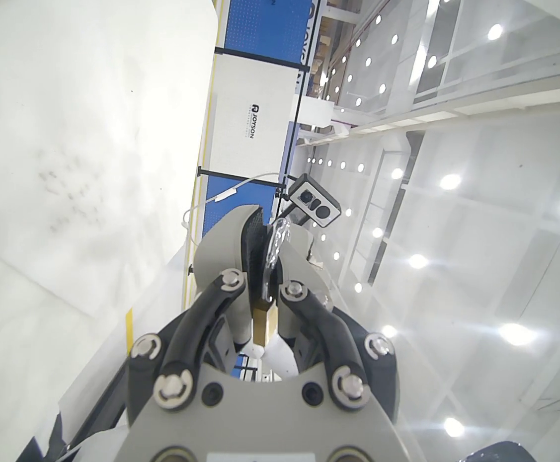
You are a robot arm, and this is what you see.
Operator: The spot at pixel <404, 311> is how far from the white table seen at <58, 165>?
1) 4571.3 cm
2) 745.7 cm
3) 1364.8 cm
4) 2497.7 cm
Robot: 2
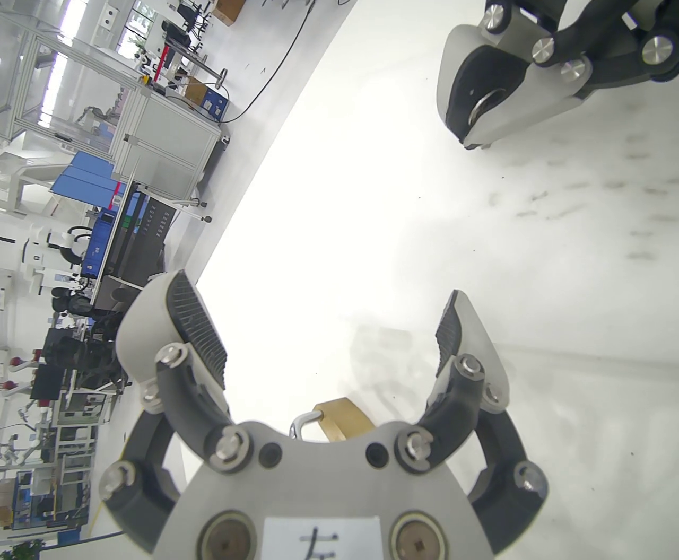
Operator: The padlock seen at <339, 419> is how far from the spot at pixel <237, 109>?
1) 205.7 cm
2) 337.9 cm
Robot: 2
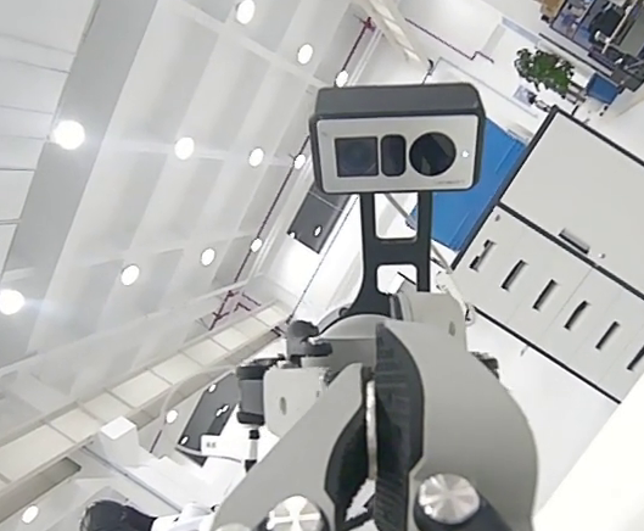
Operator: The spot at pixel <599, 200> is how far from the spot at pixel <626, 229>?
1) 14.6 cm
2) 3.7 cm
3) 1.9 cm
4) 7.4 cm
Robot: 1
